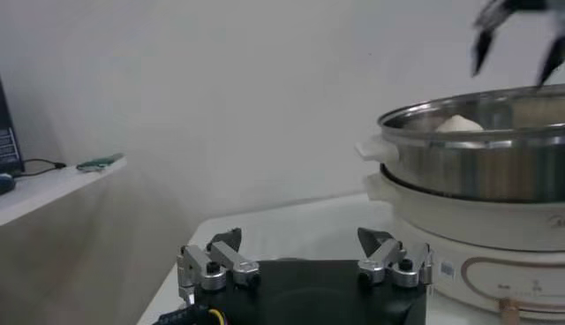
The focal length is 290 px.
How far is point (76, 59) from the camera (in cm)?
66.0
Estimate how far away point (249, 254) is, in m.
0.55
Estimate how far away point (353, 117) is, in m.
0.68
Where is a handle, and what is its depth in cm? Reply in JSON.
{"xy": [375, 149], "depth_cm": 37.1}
